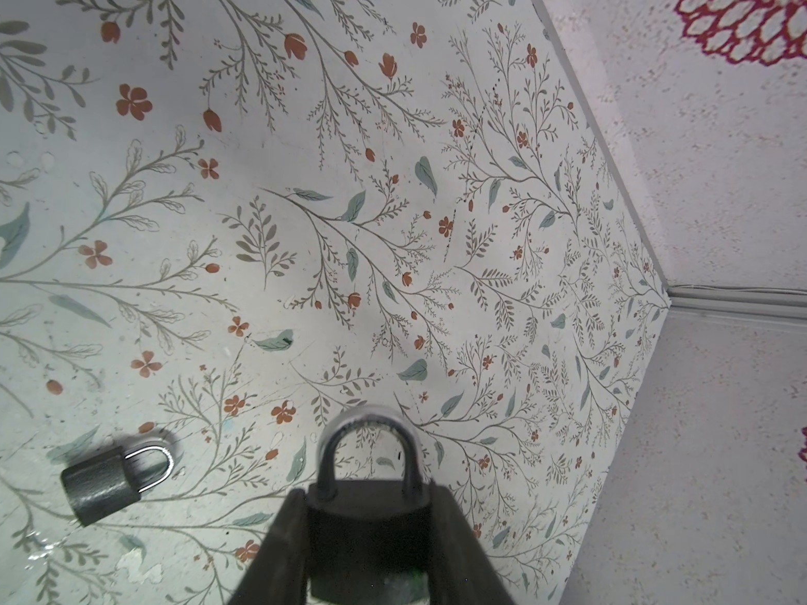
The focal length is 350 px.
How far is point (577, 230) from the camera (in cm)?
42.7
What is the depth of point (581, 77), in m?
0.41
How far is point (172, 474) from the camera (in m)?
0.22
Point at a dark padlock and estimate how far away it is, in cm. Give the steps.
Pixel: (367, 518)
Opposite edges: (307, 508), (430, 505)
Apparent span = sqrt((430 - 307)^2 + (508 - 505)^2) = 123 px
Physical span ≈ 2.9 cm
Distance = focal length * physical span / apparent span = 350 * 2.9 / 123 = 8.3 cm
